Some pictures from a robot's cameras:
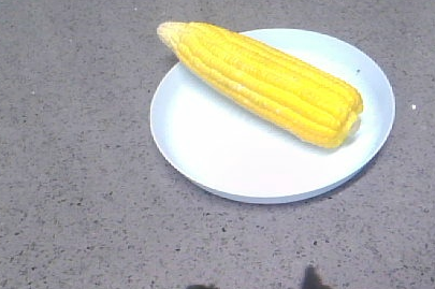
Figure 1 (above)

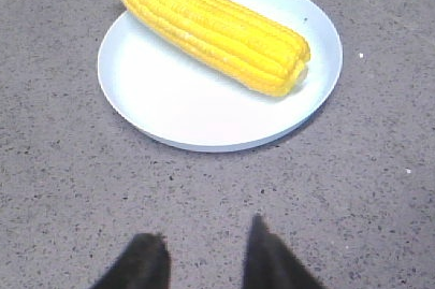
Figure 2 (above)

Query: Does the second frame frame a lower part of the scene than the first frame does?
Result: yes
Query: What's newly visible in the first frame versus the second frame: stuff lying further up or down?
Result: up
